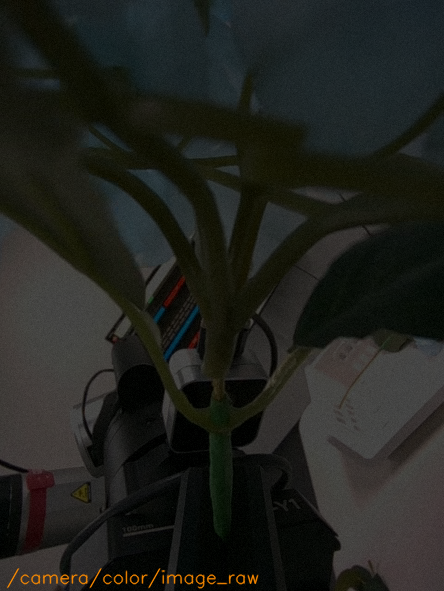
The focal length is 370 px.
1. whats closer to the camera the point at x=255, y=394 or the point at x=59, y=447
the point at x=255, y=394
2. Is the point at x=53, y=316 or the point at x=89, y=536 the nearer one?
the point at x=89, y=536
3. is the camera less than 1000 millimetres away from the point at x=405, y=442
yes
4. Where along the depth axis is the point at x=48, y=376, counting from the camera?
2444 millimetres
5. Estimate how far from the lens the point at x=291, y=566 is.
155 millimetres
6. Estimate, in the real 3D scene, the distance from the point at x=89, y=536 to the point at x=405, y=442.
624 millimetres
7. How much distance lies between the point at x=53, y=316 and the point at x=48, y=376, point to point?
413 millimetres
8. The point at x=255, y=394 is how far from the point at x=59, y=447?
2774 millimetres
